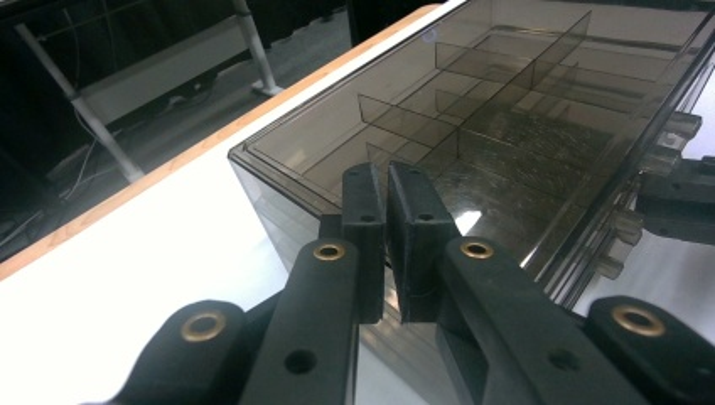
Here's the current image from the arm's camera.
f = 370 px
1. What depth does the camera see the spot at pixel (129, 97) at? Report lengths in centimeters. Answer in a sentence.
The spot at pixel (129, 97) sits 149.4 centimeters from the camera.
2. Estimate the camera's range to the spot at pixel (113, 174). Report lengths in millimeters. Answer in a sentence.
In camera coordinates, the spot at pixel (113, 174) has a depth of 1611 millimeters.
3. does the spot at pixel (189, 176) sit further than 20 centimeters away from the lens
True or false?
true
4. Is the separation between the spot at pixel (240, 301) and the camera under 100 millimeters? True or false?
false
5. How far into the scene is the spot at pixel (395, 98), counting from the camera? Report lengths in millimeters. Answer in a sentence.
The spot at pixel (395, 98) sits 213 millimeters from the camera.
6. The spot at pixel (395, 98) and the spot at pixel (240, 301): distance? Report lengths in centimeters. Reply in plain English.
Straight-line distance, the spot at pixel (395, 98) to the spot at pixel (240, 301): 15.5 centimeters.
